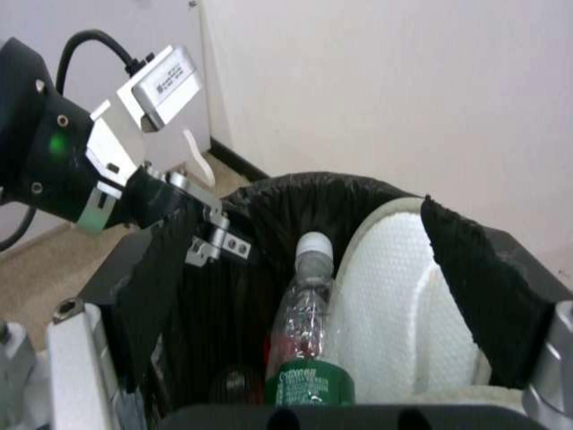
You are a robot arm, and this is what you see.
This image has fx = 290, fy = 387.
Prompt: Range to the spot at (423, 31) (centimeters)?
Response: 50.7

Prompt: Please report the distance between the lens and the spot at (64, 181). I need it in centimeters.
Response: 15.3

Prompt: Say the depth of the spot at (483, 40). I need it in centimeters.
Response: 45.7

